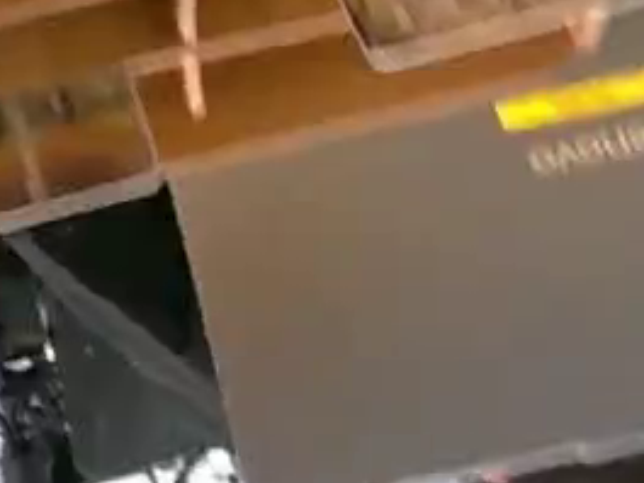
(1) depth from camera for the point at (358, 379)
1: 44.1 centimetres
2: 23.6 centimetres
Solution: 1
(2) what is distance of the point at (562, 183) to the camera
1: 25.2 centimetres
2: 13.1 centimetres
3: 48.5 centimetres
Solution: 3
(3) What distance is the point at (562, 328) from the camera at?
1: 28.0 centimetres
2: 46.2 centimetres
Solution: 2
(4) Give me the depth of the point at (586, 304).
1: 95.1 centimetres
2: 23.0 centimetres
3: 46.7 centimetres
4: 11.3 centimetres
Solution: 3
(5) Give the depth of the point at (560, 212) relative to the camera.
1: 82.8 centimetres
2: 48.1 centimetres
Solution: 2
(6) Please tell me the depth of the point at (562, 382) as seen from the camera.
1: 45.4 centimetres
2: 28.2 centimetres
Solution: 1
(7) Not the pixel distance, the real one: how far is the point at (562, 328) from the point at (560, 212)?
1: 15.8 centimetres
2: 9.0 centimetres
3: 27.8 centimetres
4: 5.1 centimetres
Solution: 4
